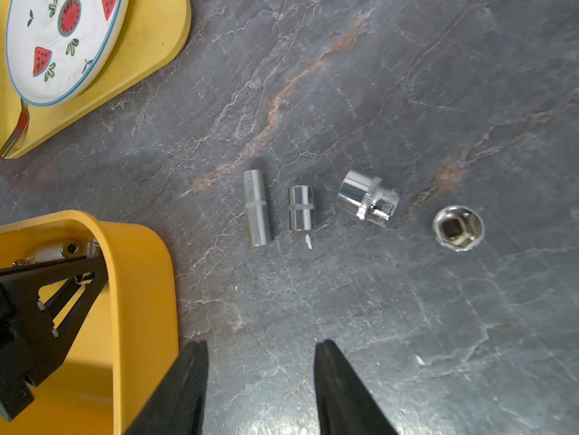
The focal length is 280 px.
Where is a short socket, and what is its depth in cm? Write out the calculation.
Location: (364, 198)
Edges: (341, 184), (394, 210)
Apparent span = √((394 − 341)² + (210 − 184)²) = 59 px
True span ≈ 2.9 cm
Depth = focal length × true span / apparent span = 280 × 2.9 / 59 = 13.8 cm
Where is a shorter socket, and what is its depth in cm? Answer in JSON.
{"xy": [300, 193], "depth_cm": 17.3}
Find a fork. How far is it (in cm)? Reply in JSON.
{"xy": [21, 124], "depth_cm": 34.4}
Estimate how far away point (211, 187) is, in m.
0.22
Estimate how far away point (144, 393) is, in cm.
17.2
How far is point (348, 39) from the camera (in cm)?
18.2
